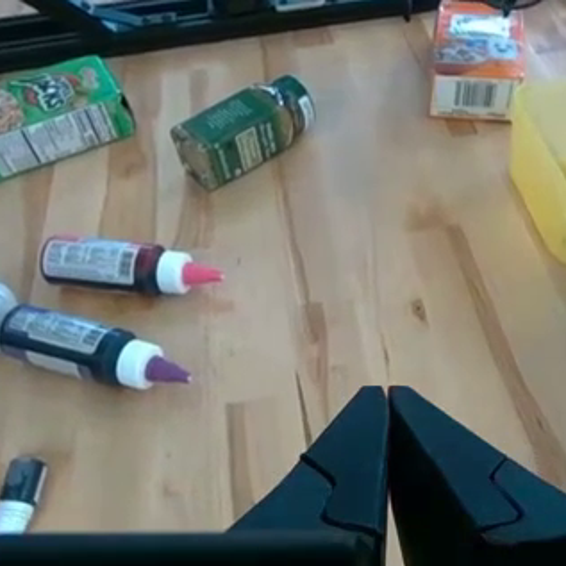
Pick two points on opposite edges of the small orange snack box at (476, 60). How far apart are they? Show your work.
Physical span: about 7.2 cm
Endpoints: (432, 58), (523, 63)
Span in pixels = sqrt((523 - 432)^2 + (63 - 58)^2) = 91 px
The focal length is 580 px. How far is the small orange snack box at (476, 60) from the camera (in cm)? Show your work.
Depth = focal length * physical span / span in pixels = 580 * 7.2 / 91 = 45.9 cm
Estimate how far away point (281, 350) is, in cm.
36.3
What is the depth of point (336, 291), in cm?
38.8
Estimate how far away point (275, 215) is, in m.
0.433
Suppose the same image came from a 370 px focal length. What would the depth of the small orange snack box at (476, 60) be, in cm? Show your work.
Depth = focal length * physical span / span in pixels = 370 * 7.2 / 91 = 29.3 cm
